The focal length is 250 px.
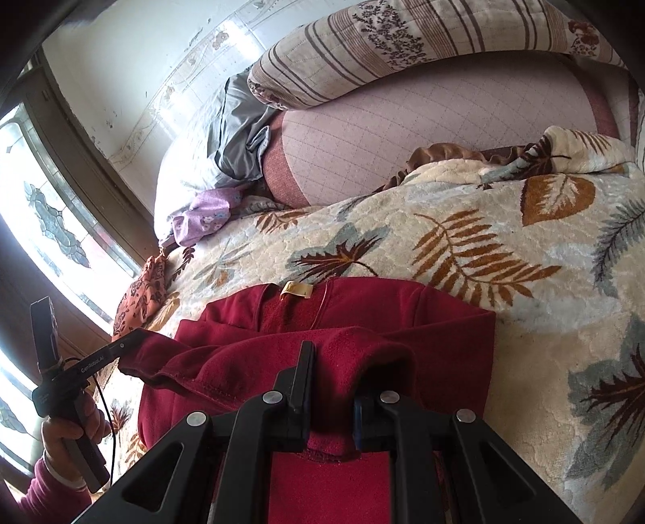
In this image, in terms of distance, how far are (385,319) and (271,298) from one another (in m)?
0.16

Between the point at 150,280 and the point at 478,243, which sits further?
the point at 150,280

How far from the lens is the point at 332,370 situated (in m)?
0.10

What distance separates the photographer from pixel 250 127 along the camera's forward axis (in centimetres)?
48.0

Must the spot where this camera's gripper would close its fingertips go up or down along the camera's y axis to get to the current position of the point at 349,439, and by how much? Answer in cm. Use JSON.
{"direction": "down", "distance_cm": 2.4}

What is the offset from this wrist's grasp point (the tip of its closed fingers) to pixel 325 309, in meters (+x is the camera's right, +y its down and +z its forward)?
(0.001, -0.012, 0.134)

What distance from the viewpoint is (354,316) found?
242 millimetres

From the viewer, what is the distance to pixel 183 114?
0.64 metres

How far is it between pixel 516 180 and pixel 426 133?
0.530ft

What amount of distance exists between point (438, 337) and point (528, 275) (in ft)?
0.38

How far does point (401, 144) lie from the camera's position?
352 mm

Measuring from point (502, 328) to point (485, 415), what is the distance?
73 mm

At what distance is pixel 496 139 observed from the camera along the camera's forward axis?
275mm

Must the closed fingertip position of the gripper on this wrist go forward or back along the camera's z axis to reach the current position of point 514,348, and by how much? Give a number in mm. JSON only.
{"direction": "forward", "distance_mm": 21}

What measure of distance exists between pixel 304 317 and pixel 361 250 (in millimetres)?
115

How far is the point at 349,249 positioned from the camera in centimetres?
33.0

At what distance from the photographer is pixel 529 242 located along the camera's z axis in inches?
7.69

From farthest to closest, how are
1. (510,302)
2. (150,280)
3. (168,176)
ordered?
(168,176) > (150,280) > (510,302)

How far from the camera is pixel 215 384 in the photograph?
0.15 metres

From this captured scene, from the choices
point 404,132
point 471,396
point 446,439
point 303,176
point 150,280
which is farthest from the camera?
point 150,280

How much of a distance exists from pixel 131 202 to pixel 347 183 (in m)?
1.11

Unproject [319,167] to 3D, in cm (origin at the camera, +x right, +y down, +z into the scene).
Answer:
(-0.9, -22.7, 43.3)

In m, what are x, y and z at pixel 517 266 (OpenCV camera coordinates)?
(0.189, -0.020, 0.190)

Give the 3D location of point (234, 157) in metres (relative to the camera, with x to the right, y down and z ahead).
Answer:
(-0.202, -0.288, 0.475)

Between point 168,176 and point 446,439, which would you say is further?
point 168,176

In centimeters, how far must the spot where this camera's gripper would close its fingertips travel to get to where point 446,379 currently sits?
9.2
